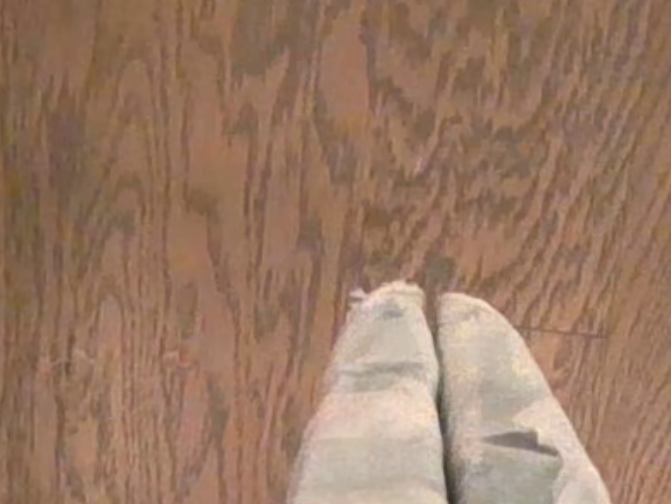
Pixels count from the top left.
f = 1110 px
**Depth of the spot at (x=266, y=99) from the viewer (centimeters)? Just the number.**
52.9

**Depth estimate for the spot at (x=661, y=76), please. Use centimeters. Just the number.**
53.5

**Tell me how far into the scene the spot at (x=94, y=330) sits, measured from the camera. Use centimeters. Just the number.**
52.4

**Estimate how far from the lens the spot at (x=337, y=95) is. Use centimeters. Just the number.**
53.0

